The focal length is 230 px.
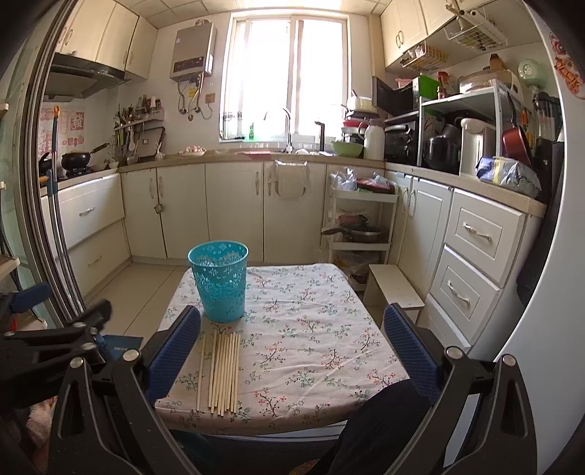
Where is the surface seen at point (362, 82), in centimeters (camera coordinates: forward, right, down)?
(149.0, 60.2, -140.0)

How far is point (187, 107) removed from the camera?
4.965 ft

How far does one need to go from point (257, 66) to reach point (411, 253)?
1.873m

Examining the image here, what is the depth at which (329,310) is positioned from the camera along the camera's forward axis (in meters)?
0.538

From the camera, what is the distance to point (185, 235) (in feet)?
4.647

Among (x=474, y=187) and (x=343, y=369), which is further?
(x=474, y=187)

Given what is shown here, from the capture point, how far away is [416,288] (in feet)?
2.977

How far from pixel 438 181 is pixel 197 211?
135.1cm

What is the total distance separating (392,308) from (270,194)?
127.9cm

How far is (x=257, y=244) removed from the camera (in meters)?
1.452

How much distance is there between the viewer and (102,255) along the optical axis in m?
1.121

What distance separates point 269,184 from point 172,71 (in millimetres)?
1382

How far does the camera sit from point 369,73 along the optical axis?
1.449 m

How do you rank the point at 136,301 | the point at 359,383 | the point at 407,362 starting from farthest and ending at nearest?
the point at 136,301
the point at 359,383
the point at 407,362

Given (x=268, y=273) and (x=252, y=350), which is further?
(x=268, y=273)

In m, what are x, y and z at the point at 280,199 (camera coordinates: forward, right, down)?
(1.334, -0.071, -0.274)

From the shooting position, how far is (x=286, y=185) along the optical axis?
118.8 cm
